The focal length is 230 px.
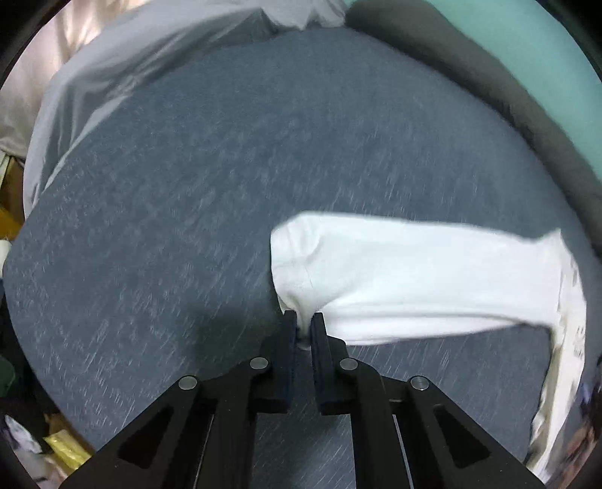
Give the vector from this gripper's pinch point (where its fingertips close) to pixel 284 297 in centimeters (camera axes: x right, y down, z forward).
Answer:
(-1.2, -0.5, 2.8)

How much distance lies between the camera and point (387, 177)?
242mm

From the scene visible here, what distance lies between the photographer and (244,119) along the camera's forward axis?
0.775ft

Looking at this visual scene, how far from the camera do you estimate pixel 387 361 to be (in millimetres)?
167

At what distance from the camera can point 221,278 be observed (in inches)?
6.71

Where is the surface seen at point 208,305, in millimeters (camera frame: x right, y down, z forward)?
(-70, 38, 161)

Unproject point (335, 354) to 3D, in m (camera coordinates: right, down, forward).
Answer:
(0.013, 0.041, 0.087)

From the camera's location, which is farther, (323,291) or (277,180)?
(277,180)

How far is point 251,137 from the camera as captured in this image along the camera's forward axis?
228 mm

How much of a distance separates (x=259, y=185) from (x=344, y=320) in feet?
0.465

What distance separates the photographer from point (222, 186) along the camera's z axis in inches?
7.92

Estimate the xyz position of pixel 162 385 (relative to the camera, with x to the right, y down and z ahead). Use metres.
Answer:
(-0.103, 0.098, 0.128)

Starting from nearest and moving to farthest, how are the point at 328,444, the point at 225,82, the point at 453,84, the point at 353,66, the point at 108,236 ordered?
1. the point at 328,444
2. the point at 108,236
3. the point at 225,82
4. the point at 353,66
5. the point at 453,84

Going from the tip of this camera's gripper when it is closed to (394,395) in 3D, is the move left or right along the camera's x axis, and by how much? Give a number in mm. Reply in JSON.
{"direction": "right", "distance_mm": 32}

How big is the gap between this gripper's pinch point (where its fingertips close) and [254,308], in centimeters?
4.8

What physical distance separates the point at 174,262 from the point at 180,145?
5.43 inches

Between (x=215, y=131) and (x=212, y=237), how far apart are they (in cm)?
13.4

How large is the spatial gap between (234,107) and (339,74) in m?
0.225

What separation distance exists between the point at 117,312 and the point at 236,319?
10.5 cm

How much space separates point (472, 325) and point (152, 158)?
38.0 centimetres

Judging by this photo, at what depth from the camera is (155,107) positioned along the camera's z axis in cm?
22.5

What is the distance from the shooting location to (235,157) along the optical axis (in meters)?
0.216

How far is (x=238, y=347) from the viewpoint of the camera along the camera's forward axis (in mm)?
151

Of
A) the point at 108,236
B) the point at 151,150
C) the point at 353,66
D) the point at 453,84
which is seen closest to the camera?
the point at 108,236

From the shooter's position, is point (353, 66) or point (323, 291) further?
point (353, 66)

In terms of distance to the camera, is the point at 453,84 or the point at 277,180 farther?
the point at 453,84

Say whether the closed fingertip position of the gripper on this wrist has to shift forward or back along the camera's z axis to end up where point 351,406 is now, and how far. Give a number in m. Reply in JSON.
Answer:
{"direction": "back", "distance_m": 0.066}
